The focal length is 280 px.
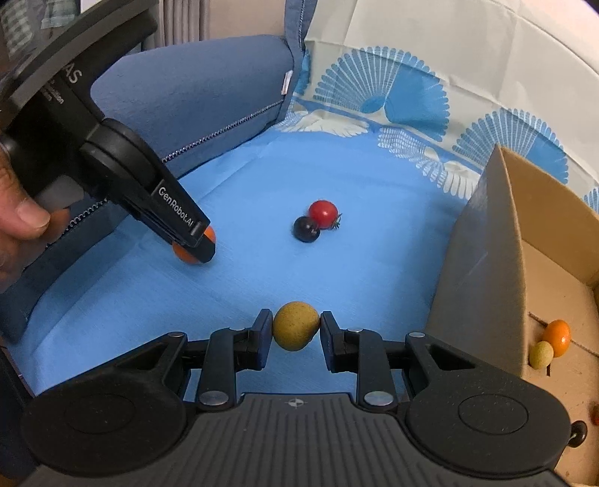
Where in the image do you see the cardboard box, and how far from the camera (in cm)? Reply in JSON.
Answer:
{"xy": [487, 270], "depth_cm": 15.9}

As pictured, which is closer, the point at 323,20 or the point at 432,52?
the point at 432,52

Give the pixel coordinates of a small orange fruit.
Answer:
(558,332)

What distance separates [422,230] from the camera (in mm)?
332

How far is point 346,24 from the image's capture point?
0.413 meters

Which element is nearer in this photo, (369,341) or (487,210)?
(369,341)

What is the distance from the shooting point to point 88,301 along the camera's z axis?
211 mm

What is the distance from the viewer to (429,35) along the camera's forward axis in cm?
36.3

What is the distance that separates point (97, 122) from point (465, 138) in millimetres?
558

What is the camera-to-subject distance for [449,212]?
0.361 m

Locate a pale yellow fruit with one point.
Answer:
(541, 354)

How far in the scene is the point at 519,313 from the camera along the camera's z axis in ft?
0.322

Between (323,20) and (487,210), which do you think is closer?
(487,210)

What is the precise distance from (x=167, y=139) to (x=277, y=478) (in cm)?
36.5

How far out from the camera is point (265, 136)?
44.4 centimetres

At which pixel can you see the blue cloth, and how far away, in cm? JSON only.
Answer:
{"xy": [337, 270], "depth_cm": 27.7}

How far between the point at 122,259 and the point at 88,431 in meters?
0.258

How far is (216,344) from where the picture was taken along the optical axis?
0.280 ft

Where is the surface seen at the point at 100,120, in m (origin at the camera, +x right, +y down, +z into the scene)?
(-0.087, -0.058, 0.091)

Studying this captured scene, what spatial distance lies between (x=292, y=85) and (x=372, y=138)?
20.3 cm

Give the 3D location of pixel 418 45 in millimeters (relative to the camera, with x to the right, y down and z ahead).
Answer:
(229, -389, 384)
